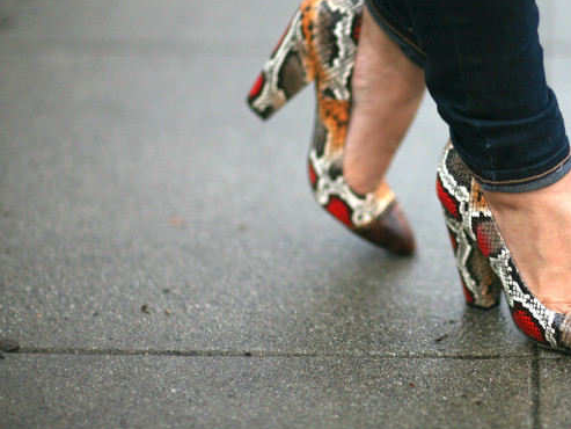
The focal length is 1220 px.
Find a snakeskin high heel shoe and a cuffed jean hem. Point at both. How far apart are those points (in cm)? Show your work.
Snakeskin high heel shoe: at (330, 72), depth ≈ 125.2 cm
Cuffed jean hem: at (527, 181), depth ≈ 106.6 cm
Gap across the image ≈ 22.1 cm
Depth gap = 125.2 - 106.6 = 18.6 cm
Straight-line distance = √(gap across the image² + depth gap²) = √(22.1² + 18.6²) = 28.9 cm
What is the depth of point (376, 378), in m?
1.10
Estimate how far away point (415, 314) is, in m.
1.21
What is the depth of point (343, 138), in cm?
127.0
